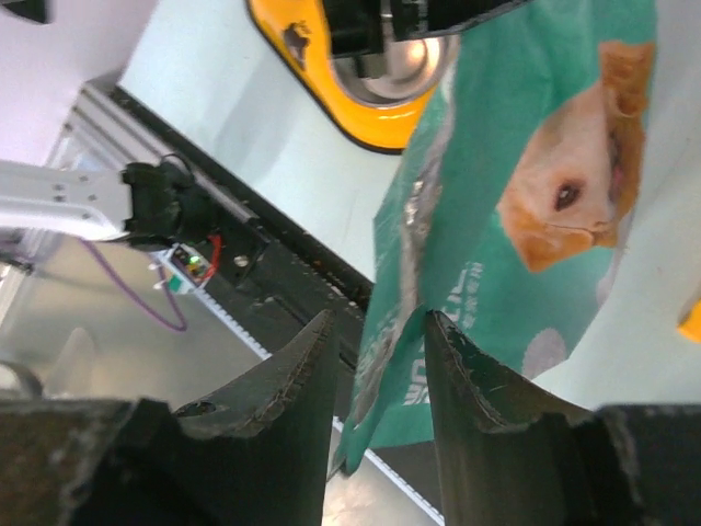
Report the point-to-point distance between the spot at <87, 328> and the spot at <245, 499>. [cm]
76.1
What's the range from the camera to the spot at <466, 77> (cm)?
14.4
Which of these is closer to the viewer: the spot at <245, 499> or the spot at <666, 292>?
spot at <245, 499>
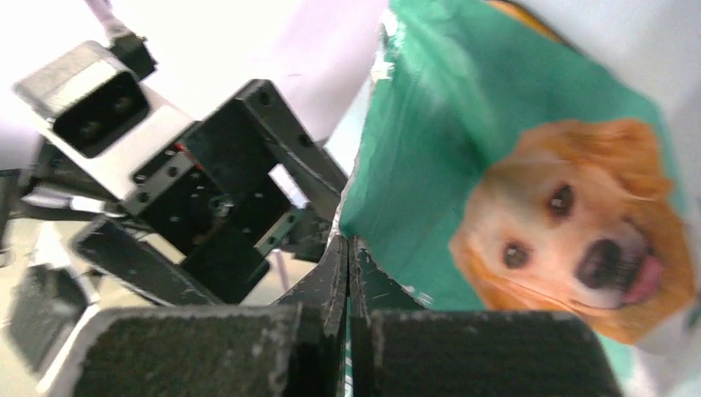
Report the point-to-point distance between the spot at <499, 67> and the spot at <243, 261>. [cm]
16.4
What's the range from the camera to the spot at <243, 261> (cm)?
20.9
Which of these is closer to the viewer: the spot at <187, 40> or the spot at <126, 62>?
spot at <126, 62>
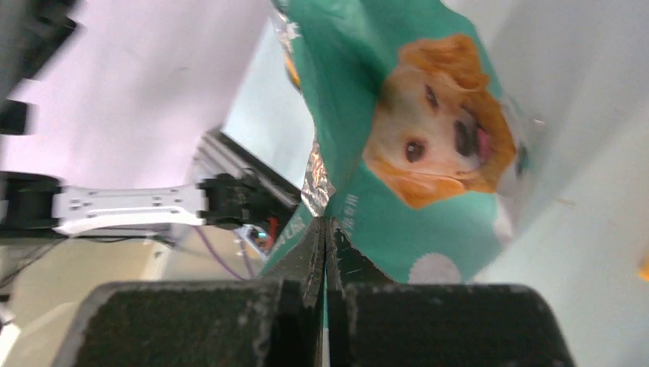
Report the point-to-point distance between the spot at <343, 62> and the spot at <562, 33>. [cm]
37.9
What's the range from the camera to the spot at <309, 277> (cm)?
8.0
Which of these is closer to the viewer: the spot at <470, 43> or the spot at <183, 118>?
spot at <470, 43>
